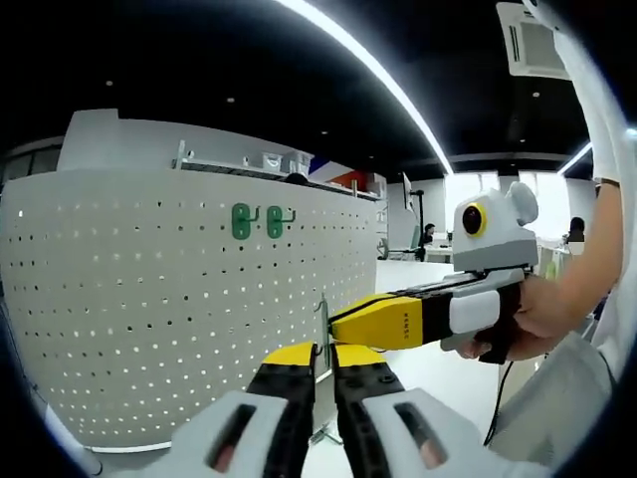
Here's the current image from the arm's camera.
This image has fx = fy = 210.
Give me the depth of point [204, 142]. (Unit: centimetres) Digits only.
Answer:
229.1
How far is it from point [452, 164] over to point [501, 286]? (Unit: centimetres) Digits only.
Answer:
583.4
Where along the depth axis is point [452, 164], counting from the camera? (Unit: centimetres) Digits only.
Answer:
444.3
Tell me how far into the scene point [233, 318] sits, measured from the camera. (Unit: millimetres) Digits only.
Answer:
239
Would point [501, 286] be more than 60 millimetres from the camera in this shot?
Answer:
yes
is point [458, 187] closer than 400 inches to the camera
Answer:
yes
